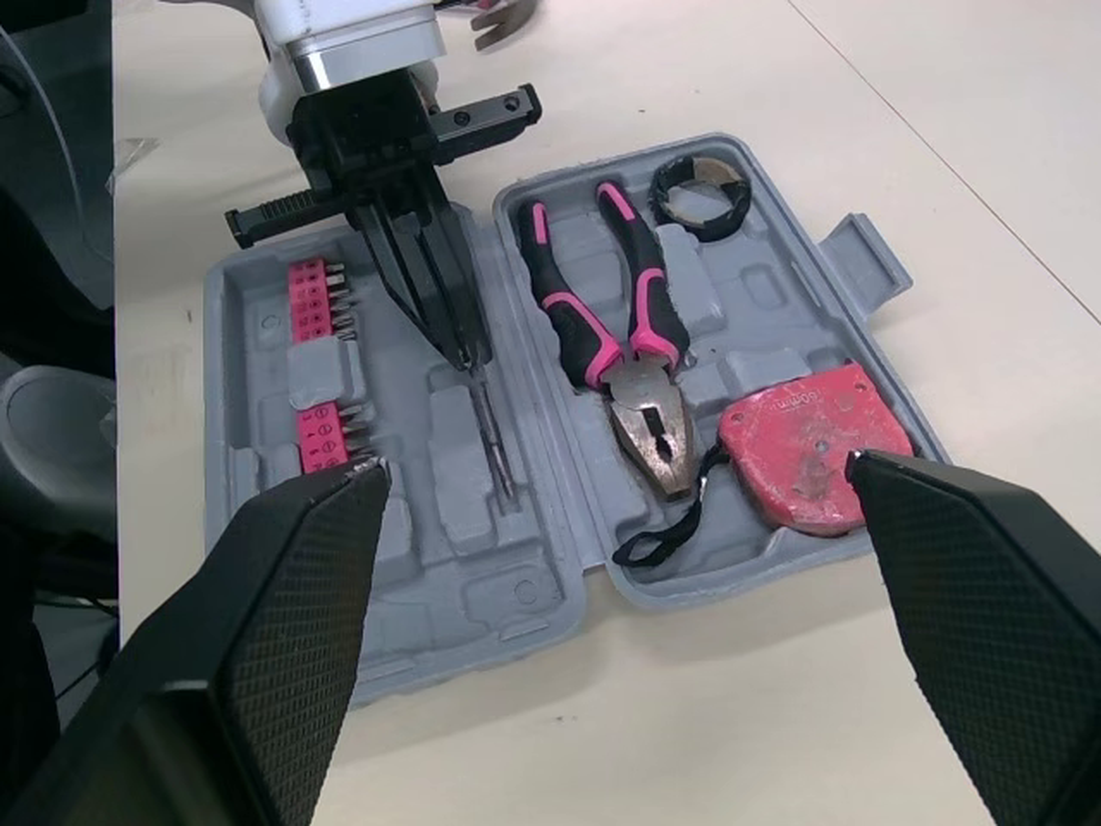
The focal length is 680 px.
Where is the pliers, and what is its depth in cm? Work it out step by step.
Location: (651, 422)
Edges: (561, 363), (682, 323)
Apparent span = √((682 − 561)² + (363 − 323)²) = 127 px
Actual span ≈ 4.9 cm
Distance = focal length × actual span / apparent span = 680 × 4.9 / 127 = 26.2 cm
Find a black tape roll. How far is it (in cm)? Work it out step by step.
Location: (682, 171)
Edges: (654, 175), (743, 215)
Apparent span = √((743 − 654)² + (215 − 175)²) = 98 px
Actual span ≈ 4.4 cm
Distance = focal length × actual span / apparent span = 680 × 4.4 / 98 = 30.5 cm
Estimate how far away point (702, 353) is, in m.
0.26
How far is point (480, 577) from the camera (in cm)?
22.4
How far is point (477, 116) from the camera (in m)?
0.24
